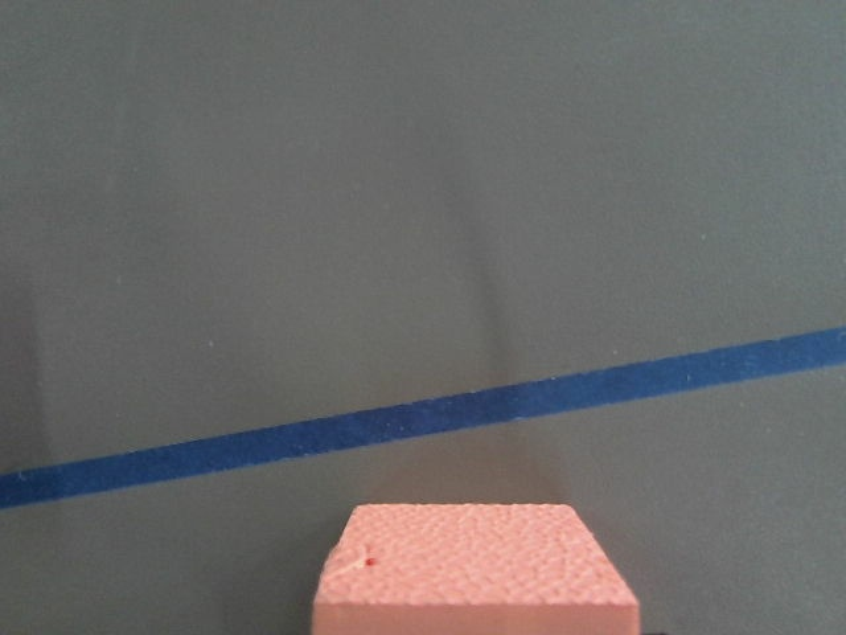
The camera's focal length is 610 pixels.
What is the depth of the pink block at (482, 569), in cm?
12.4
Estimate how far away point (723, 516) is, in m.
0.168
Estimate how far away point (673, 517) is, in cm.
16.9
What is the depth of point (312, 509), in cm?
17.2
